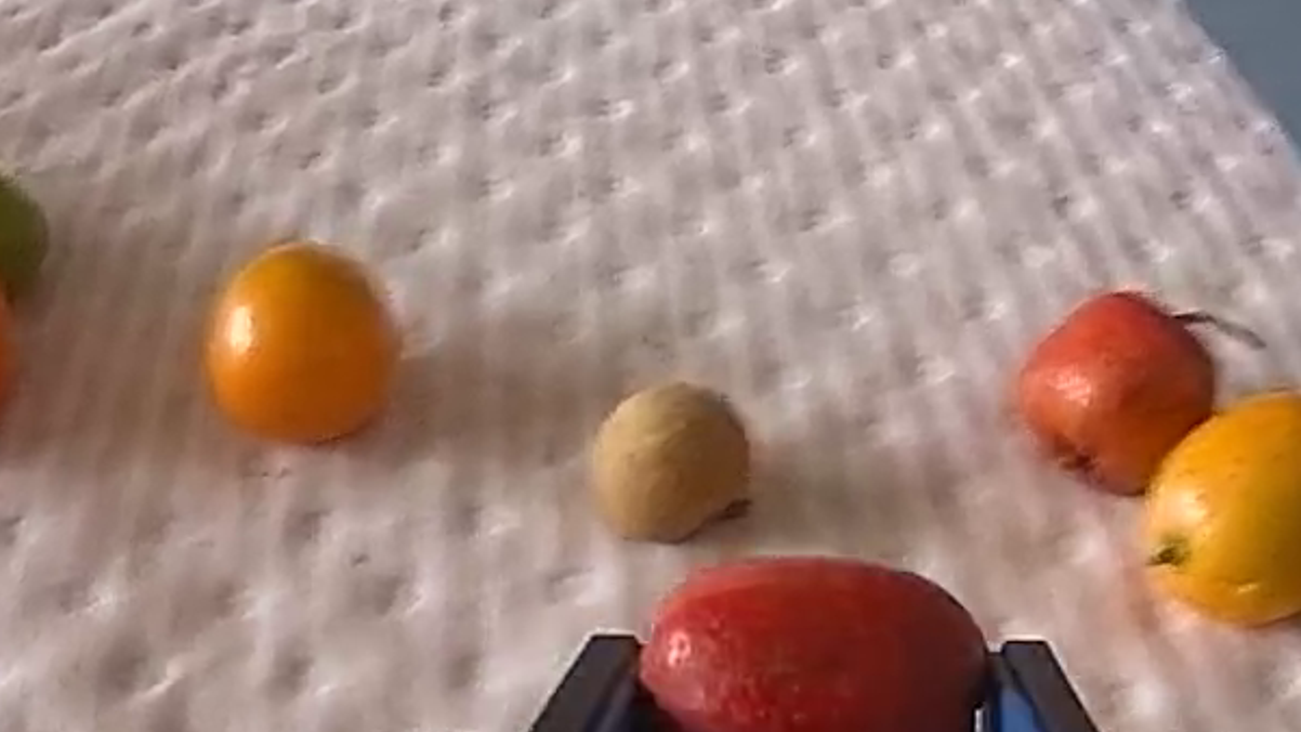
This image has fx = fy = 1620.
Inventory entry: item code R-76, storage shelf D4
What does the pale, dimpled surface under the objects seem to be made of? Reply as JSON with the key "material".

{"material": "fabric"}

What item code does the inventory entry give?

R-76

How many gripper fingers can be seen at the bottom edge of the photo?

Two fingers

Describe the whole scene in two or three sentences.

Several colourful fruit-like objects are spread across a pale, dimpled cloth. A dark two-fingered gripper at the bottom edge has a red, oval one between its fingers. A patch of blue-grey shows beyond the cloth in the top right corner.

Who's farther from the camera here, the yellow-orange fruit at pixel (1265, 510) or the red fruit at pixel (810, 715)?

yellow-orange fruit

